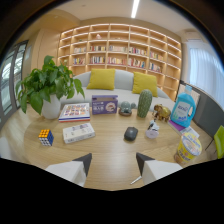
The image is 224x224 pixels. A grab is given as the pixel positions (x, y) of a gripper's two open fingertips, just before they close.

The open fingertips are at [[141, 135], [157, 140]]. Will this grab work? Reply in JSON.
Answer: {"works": false, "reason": "misses"}

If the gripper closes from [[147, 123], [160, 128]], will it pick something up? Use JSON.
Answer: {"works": true}

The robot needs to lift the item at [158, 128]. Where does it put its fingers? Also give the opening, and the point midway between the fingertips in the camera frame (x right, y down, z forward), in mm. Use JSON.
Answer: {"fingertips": [[144, 128], [160, 133]], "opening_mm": 83, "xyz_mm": [200, 89, 394]}

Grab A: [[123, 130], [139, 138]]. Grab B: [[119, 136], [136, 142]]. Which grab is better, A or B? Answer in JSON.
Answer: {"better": "A", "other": "slips"}

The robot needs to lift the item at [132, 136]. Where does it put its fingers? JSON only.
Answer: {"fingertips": [[123, 131], [138, 137]]}

